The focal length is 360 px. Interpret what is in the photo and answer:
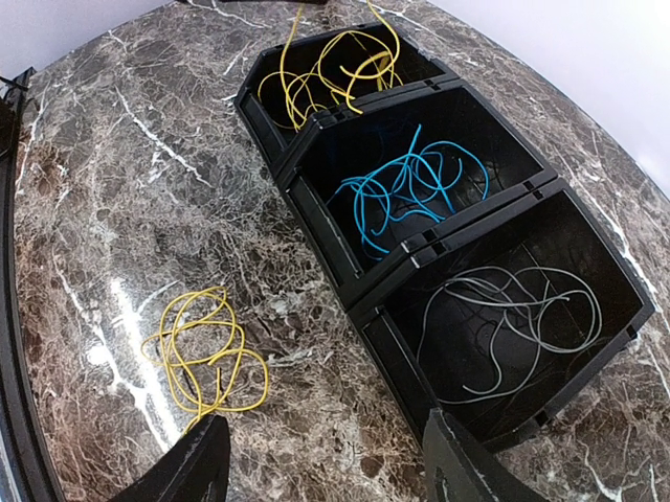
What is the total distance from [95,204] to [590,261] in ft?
1.473

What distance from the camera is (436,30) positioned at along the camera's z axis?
1.477 ft

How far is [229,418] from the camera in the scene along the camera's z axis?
0.229 meters

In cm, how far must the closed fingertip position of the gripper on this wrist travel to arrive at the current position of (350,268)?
14.6

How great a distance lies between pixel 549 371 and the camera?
0.213 meters

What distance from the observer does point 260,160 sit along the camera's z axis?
1.096 ft

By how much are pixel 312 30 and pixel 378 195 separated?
33.0 cm

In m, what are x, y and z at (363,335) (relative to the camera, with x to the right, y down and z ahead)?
(0.024, 0.052, 0.222)

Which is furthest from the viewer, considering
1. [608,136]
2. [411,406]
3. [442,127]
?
[608,136]

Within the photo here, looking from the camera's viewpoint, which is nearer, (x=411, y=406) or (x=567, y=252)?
(x=411, y=406)

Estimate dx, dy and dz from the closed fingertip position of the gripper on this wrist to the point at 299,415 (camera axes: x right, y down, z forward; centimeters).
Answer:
(-1.8, 6.1, 13.6)

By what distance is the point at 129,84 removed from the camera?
16.53 inches

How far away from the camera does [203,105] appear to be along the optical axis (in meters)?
0.381

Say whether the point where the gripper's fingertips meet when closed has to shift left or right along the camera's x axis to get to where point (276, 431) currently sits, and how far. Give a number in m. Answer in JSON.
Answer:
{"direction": "left", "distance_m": 0.034}

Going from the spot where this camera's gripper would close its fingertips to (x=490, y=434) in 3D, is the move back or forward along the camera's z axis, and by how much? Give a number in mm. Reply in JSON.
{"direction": "forward", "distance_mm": 76}

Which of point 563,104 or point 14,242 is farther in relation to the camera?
point 563,104

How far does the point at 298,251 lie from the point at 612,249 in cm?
23.9

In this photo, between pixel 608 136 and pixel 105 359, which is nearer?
pixel 105 359

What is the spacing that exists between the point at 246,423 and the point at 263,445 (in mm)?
20

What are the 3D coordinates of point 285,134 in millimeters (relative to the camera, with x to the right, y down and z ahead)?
(-38, -113, 332)

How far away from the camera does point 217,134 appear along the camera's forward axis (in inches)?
13.98

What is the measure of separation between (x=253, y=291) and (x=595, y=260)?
257 millimetres

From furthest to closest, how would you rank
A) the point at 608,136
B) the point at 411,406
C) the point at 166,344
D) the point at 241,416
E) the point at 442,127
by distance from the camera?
the point at 608,136
the point at 442,127
the point at 166,344
the point at 241,416
the point at 411,406

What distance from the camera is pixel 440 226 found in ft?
0.667

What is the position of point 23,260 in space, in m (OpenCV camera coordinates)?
(-0.327, 0.010, 0.293)

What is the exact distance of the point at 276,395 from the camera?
0.236 metres

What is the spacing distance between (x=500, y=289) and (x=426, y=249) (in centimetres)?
10.8
